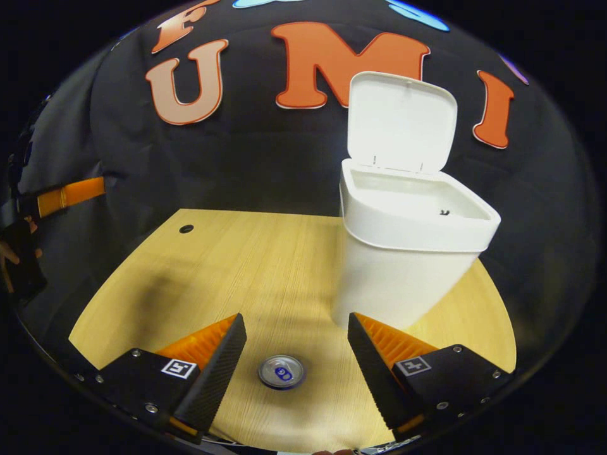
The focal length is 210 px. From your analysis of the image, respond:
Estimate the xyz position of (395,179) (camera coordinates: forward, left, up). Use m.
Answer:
(0.330, -0.166, 0.098)

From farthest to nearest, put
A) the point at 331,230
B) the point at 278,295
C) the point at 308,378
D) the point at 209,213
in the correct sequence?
the point at 209,213
the point at 331,230
the point at 278,295
the point at 308,378

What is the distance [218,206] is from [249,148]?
286 millimetres

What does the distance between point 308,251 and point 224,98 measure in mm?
502

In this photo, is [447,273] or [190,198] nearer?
[447,273]

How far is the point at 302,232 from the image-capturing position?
1.980 ft

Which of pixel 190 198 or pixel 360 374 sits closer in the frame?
pixel 360 374

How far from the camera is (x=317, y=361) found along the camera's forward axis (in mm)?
279

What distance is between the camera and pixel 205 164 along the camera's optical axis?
53.5cm

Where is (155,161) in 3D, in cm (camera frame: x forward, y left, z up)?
(50.1, 48.2, 25.3)

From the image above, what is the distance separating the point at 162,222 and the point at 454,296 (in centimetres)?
98.1

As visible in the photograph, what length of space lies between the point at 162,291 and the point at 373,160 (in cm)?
56.9

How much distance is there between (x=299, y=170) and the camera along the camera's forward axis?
53.2 centimetres

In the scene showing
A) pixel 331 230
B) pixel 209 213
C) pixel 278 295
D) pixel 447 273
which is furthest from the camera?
pixel 209 213

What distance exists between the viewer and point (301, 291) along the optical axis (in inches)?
16.64

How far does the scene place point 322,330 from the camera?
0.34 m

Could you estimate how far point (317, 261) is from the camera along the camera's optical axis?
0.50m

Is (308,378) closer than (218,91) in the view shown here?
Yes

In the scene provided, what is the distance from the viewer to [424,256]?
194 mm

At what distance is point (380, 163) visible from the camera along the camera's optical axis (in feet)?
1.07

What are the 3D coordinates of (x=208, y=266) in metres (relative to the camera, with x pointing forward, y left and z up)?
(0.473, 0.245, -0.113)

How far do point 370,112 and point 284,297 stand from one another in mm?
430

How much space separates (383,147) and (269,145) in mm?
296
